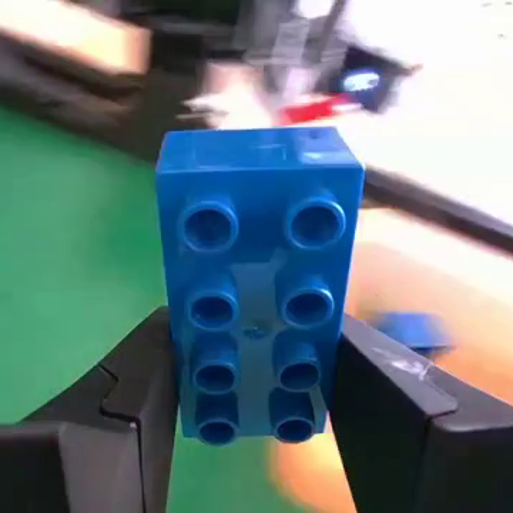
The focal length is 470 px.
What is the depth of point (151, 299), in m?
0.227
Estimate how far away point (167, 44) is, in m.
0.268
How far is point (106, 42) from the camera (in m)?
0.344
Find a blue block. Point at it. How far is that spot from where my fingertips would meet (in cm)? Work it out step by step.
Where the fingertips would meet: pixel (260, 333), depth ≈ 10.9 cm
Blue block: pixel (261, 187), depth ≈ 7.0 cm
Forward = object depth − fingertip depth = 7.0 − 10.9 = -3.9 cm
Right of the fingertips ≈ -0.4 cm
Down from the fingertips ≈ -2.9 cm
Total distance = √(forward² + right² + down²) = √((-3.9)² + (-0.4)² + (-2.9)²) = 4.9 cm
